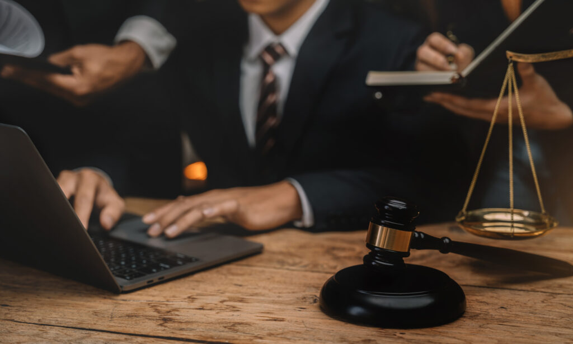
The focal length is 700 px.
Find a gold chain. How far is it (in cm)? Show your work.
Location: (510, 140)
Opposite edges: (510, 63), (512, 236)
Size in pixels = sqrt((512 - 510)^2 + (236 - 63)^2) = 173 px
Real size: about 16.4 cm
Distance from the camera = focal length * real size / size in pixels = 700 * 16.4 / 173 = 66.4 cm
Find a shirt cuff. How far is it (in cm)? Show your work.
Location: (148, 38)
Opposite edges: (123, 22), (170, 52)
Size in pixels = sqrt((170 - 123)^2 + (52 - 22)^2) = 56 px
Real size: about 7.0 cm
Distance from the camera = focal length * real size / size in pixels = 700 * 7.0 / 56 = 87.5 cm
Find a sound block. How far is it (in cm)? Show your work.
Location: (393, 297)
Opposite edges: (320, 293), (464, 299)
Size in pixels = sqrt((464 - 320)^2 + (299 - 293)^2) = 144 px
Real size: about 10.2 cm
Distance from the camera = focal length * real size / size in pixels = 700 * 10.2 / 144 = 49.6 cm
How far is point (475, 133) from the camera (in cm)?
77.3
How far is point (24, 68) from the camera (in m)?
0.88
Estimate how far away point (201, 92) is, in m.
0.87
